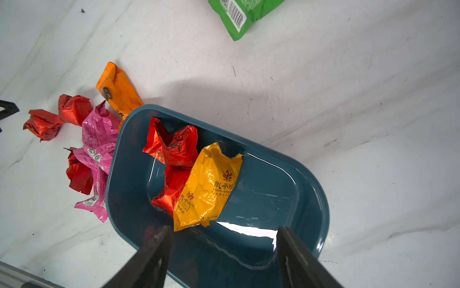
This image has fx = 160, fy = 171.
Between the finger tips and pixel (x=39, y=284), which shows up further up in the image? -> the finger tips
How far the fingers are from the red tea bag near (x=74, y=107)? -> 0.331 metres
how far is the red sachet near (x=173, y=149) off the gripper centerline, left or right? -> 0.066 metres left
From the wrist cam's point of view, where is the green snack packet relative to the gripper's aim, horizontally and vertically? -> 0.013 metres right, then 0.130 metres up
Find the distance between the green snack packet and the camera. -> 0.182 metres
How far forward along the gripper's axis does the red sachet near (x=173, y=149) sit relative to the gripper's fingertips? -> 0.113 metres
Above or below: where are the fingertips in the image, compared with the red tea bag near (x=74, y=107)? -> below
